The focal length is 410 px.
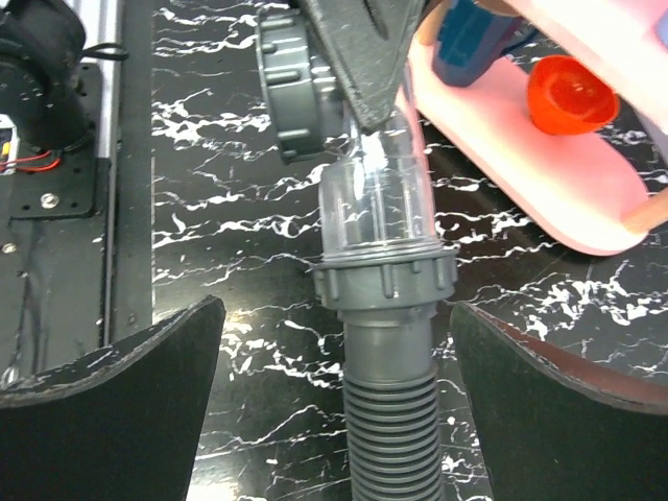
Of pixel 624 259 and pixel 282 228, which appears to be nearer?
pixel 282 228

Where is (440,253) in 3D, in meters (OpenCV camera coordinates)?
(0.043, -0.001, 0.170)

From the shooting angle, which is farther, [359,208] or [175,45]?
[175,45]

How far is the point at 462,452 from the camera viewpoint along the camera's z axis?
36.8 cm

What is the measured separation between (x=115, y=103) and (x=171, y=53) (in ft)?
0.330

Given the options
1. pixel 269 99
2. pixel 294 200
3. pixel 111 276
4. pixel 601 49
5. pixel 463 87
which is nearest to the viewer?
pixel 269 99

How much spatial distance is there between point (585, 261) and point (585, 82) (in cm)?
22.2

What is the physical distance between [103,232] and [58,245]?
0.128ft

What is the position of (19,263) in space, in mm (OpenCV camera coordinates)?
(-283, 8, 359)

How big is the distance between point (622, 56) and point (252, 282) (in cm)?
38.0

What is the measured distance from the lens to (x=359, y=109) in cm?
16.4

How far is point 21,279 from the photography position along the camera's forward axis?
1.161 ft

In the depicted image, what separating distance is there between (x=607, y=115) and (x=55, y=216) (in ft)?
2.003

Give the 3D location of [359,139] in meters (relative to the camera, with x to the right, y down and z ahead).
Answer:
(0.009, -0.049, 0.171)

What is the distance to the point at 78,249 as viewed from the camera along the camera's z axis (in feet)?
1.237

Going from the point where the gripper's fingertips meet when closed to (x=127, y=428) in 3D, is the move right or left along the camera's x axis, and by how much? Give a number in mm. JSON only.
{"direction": "left", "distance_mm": 42}

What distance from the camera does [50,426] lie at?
0.208ft

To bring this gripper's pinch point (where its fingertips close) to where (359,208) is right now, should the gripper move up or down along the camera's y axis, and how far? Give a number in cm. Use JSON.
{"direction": "up", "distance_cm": 3.9}

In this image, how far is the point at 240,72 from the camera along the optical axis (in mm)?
509

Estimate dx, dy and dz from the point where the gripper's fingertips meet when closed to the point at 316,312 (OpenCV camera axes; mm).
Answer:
(-19, 36, 248)

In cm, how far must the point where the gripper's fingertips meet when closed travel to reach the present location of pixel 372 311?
2.6

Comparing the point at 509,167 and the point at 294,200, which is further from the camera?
the point at 509,167

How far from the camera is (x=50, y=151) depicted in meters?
0.398

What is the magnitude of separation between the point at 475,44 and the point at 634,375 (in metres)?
0.406

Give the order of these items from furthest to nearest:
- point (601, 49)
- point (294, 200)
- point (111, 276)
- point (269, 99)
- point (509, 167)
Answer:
point (509, 167) > point (294, 200) > point (111, 276) > point (601, 49) > point (269, 99)

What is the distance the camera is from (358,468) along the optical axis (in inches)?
7.15

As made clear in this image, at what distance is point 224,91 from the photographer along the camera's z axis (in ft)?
1.613
